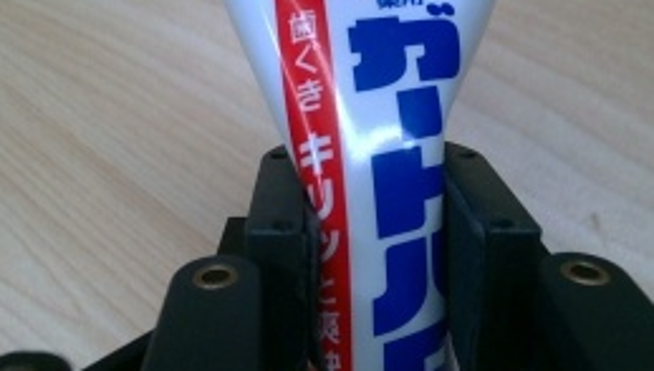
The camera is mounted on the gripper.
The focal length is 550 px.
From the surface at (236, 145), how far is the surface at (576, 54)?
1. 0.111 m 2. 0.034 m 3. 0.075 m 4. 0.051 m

1

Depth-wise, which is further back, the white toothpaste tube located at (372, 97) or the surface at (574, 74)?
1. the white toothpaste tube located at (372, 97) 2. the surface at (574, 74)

2

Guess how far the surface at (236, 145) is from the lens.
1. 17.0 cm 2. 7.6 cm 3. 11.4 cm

1

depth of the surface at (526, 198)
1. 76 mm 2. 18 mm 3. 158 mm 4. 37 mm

3

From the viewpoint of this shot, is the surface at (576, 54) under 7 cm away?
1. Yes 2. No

2

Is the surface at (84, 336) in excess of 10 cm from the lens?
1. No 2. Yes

2

